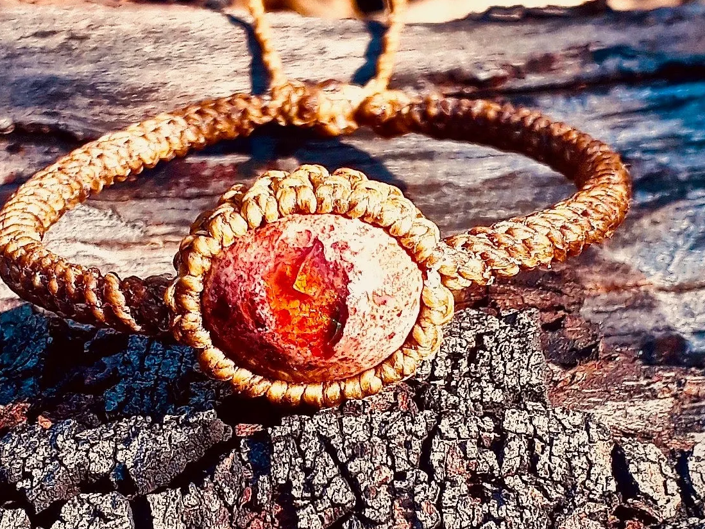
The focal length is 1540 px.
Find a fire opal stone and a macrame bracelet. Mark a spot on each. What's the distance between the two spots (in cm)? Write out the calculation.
Fire opal stone: at (312, 298), depth ≈ 15.3 cm
Macrame bracelet: at (312, 228), depth ≈ 15.6 cm
Difference across the image ≈ 0.7 cm
Depth difference = 15.6 − 15.3 = 0.3 cm
Total distance = √(difference across the image² + depth difference²) = √(0.7² + 0.3²) = 0.8 cm
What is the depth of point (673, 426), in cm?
16.8
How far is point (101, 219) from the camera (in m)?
0.20
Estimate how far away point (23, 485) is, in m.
0.15
